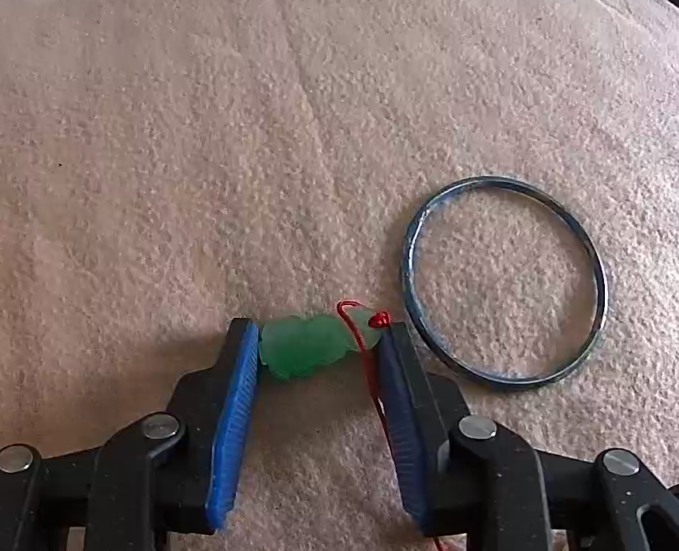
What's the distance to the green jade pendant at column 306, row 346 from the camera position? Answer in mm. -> 121 mm
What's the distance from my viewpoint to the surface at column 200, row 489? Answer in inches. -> 2.8 in
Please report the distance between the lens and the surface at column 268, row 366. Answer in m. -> 0.118 m
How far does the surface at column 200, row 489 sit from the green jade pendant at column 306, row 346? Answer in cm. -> 5.5 cm
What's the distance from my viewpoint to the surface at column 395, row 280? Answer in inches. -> 5.4 in
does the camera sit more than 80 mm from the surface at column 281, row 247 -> Yes
